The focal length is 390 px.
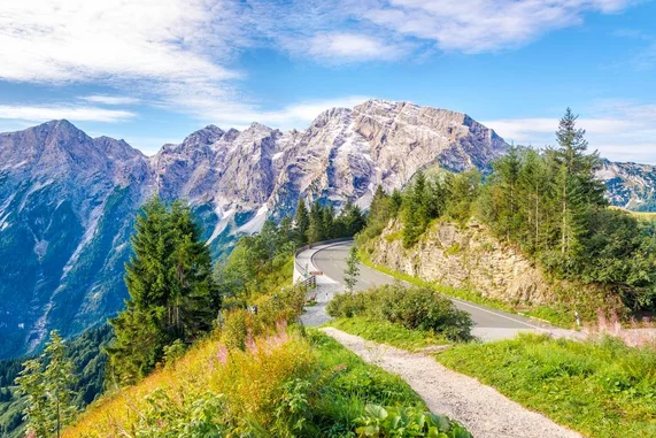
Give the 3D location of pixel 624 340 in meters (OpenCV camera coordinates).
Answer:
(7.48, 3.08, 9.82)

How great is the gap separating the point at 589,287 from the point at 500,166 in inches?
528

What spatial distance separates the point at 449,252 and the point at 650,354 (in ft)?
98.8

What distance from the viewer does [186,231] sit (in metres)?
28.5

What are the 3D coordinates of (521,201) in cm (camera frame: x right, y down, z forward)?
(1652, -147, 3311)

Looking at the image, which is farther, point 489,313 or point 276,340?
point 489,313

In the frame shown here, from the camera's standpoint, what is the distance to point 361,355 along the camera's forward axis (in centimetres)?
1271

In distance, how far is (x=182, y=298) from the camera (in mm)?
27246

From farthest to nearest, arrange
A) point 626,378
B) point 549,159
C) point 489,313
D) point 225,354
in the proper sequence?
point 549,159, point 489,313, point 626,378, point 225,354

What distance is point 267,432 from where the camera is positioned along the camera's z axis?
4.92 metres

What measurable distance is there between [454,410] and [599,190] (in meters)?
33.1

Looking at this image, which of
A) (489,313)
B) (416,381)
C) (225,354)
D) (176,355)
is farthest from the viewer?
(489,313)

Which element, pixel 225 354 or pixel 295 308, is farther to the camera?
pixel 295 308

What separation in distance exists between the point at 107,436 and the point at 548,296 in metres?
30.3

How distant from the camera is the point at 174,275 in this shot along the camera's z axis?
88.6 feet

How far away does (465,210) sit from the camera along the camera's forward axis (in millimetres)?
39822

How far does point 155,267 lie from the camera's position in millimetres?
26617

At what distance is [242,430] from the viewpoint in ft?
16.1

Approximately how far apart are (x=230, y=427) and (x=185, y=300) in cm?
2468

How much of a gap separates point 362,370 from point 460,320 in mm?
9707

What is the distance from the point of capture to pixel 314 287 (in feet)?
125

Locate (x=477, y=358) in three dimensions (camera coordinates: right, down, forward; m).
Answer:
(4.32, 4.02, 11.22)

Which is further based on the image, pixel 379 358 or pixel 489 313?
pixel 489 313
